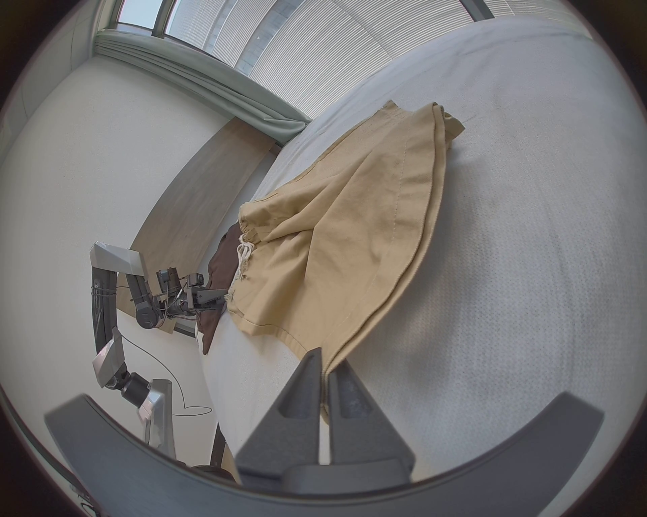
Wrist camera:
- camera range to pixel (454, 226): 96 mm
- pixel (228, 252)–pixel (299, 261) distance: 399 mm
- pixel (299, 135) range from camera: 1006 mm
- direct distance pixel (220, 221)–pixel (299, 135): 749 mm
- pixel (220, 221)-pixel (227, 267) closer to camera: pixel (227, 267)
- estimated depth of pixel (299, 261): 192 mm
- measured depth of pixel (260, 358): 195 mm
